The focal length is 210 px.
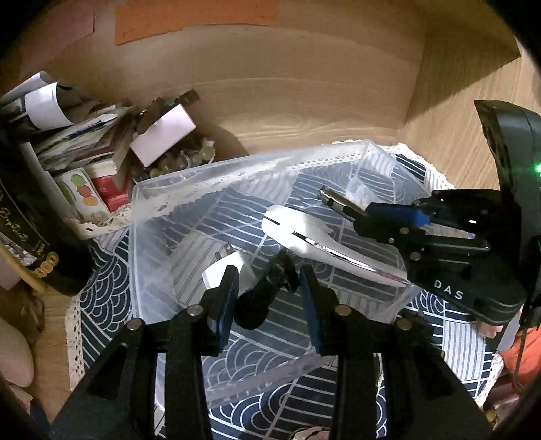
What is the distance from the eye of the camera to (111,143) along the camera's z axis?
0.143 m

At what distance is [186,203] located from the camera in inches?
8.33

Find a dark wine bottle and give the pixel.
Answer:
[30, 220]

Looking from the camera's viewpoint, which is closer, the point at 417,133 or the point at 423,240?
the point at 423,240

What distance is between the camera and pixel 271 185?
257 mm

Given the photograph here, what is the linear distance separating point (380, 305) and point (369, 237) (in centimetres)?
7.2

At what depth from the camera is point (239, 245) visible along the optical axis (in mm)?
199

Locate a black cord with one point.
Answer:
[256, 304]

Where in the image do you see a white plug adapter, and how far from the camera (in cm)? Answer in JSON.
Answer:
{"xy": [215, 274], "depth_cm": 13.9}

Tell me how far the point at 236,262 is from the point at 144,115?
6.77 inches

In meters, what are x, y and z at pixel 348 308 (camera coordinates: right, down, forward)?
(0.033, 0.038, 0.078)

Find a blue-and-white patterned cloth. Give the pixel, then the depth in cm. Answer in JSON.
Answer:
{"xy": [101, 298], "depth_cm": 13.9}

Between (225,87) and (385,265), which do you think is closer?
(385,265)

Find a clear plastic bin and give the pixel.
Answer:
[162,190]

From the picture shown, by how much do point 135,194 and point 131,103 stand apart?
6.46 inches

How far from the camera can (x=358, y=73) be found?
0.260 metres

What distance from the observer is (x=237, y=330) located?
14.4 cm

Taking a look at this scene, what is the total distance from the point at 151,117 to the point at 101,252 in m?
0.155

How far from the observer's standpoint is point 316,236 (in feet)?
0.539

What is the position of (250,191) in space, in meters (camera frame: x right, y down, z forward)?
(-0.024, -0.033, 0.249)

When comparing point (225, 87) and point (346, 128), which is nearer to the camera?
point (225, 87)

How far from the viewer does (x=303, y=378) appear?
4.74 inches
